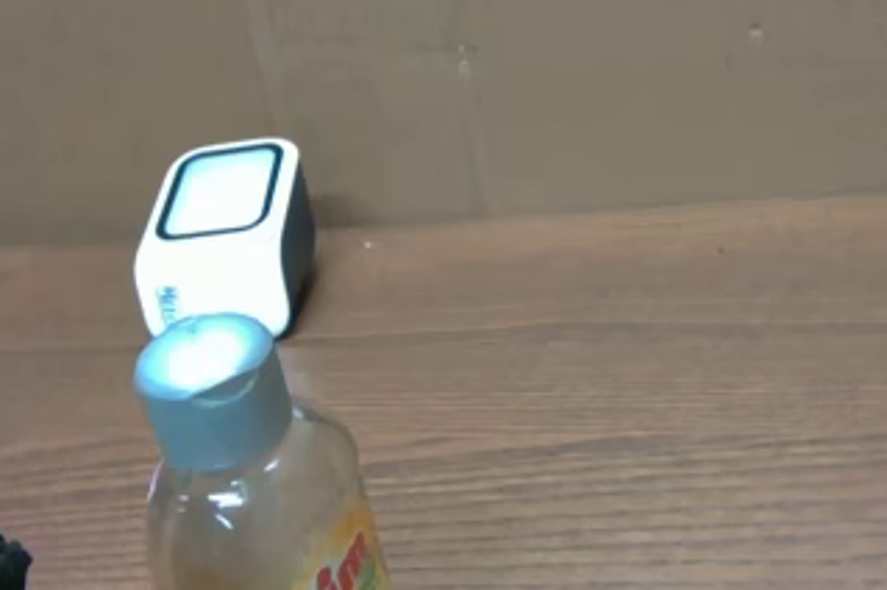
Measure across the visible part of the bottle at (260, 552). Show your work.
Actual size ≈ 5.1 cm
Edge pixels: (158, 583), (371, 519)
Apparent size = √((371 - 158)² + (583 - 519)²) = 222 px
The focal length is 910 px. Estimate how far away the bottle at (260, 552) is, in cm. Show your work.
Distance from the camera = focal length · actual size / apparent size = 910 · 5.1 / 222 = 20.9 cm
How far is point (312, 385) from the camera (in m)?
0.49
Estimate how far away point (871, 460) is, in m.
0.37
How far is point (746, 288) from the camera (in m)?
0.51
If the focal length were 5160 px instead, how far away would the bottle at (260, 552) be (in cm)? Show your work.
Distance from the camera = focal length · actual size / apparent size = 5160 · 5.1 / 222 = 118.5 cm
